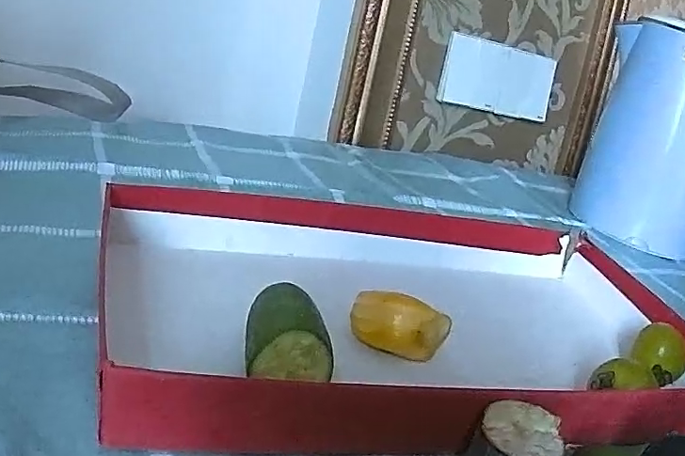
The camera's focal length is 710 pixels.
Which way should I push the yellow fruit at pixel (391, 322) to get it farther from the green fruit at pixel (287, 342): left or right, from the camera's view?
[a] right
[b] left
[a]

Which way should a wrist camera swing, right or left, to re-center its view from the yellow fruit at pixel (391, 322) to the green fruit at pixel (287, 342)?
[a] right
[b] left
[b]

To shove the red box at pixel (183, 266) toward the middle of the image, which side of it do you press on, left or right?
[a] left
[b] right
[a]

